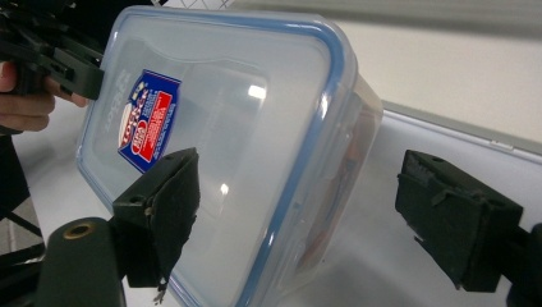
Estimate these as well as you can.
The depth of the container at x=243, y=128 is 13 cm.
The real-world distance between the container at x=243, y=128 and the spot at pixel x=509, y=32 is approximately 19 cm.
The Euclidean distance from the spot at pixel x=463, y=243 to the spot at pixel x=419, y=74 measures 15 cm.
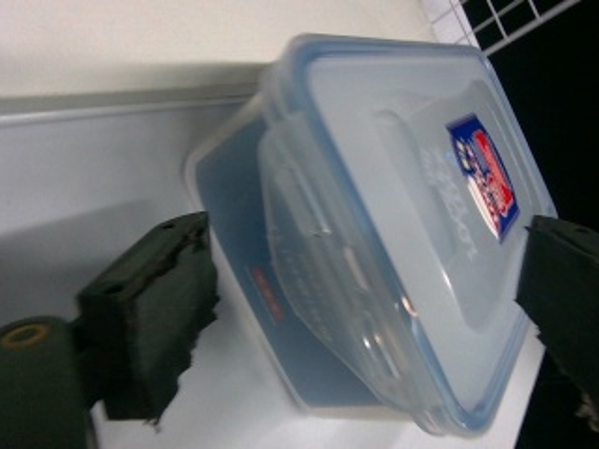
The depth of the container at x=382, y=232 is 11 cm.
The real-world distance between the spot at pixel x=32, y=311 and the container at x=382, y=232 is approximately 9 cm.
The Euclidean distance from the spot at pixel x=72, y=249 to the spot at pixel x=184, y=38 measures 9 cm.
